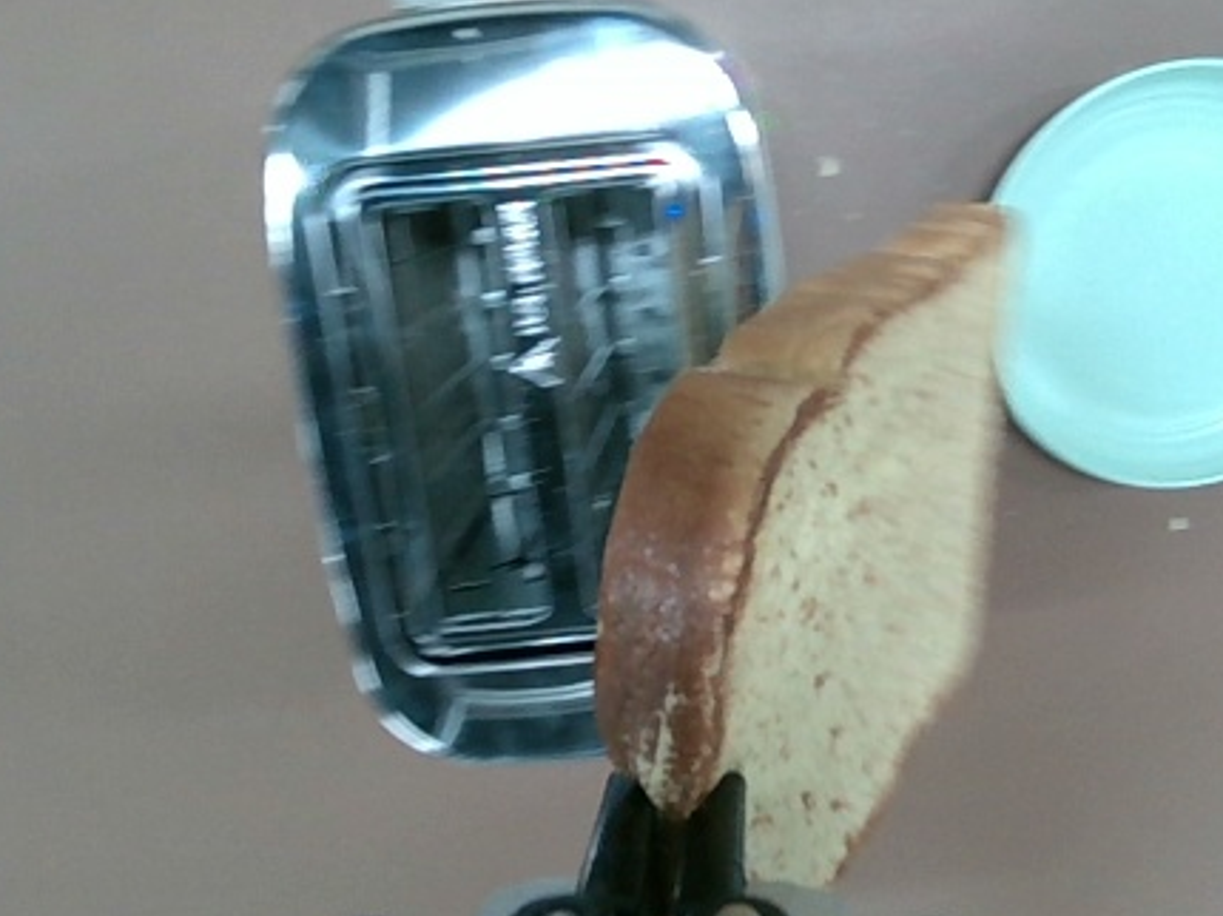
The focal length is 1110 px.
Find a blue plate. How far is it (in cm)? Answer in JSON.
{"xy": [1204, 206], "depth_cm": 51.6}
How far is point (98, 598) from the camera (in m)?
0.549
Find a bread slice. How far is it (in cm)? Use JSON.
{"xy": [794, 573], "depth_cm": 15.3}
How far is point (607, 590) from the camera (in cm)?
14.0
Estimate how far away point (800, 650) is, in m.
0.161
